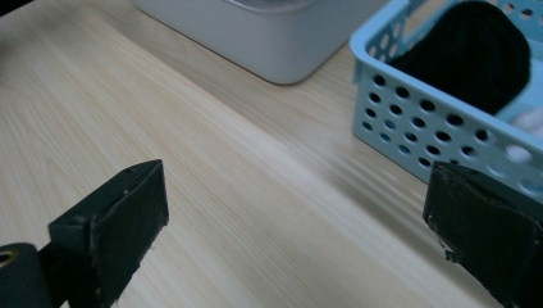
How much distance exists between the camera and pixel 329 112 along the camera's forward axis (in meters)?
0.242

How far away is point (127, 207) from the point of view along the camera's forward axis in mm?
67

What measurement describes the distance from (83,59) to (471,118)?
1.248 ft

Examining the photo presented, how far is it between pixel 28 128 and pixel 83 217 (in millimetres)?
296

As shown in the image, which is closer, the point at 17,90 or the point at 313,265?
the point at 313,265

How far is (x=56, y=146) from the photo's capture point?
0.837ft

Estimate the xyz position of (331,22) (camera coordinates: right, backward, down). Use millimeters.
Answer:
(50, -231, -109)

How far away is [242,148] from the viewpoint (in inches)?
9.14

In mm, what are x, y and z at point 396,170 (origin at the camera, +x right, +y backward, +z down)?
(93, -207, 12)

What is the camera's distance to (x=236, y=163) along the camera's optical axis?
22.5 centimetres

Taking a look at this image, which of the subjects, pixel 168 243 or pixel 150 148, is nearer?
pixel 168 243

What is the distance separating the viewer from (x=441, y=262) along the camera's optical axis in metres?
0.171

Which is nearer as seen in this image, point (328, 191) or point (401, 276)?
point (401, 276)

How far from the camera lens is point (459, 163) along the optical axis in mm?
159

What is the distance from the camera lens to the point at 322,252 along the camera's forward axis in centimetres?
18.2

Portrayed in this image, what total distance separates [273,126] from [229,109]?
0.046 m

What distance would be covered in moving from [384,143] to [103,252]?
0.185 m
